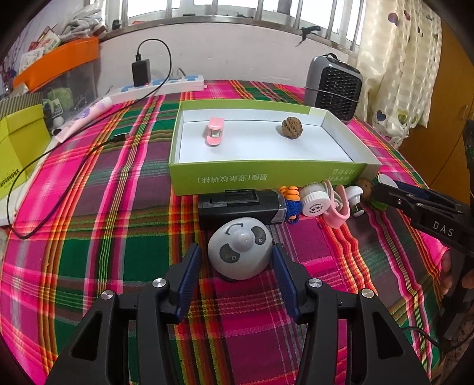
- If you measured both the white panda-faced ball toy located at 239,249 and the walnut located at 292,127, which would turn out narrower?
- The walnut.
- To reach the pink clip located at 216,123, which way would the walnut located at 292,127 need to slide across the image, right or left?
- Left.
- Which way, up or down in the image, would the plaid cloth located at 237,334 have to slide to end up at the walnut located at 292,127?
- Up.
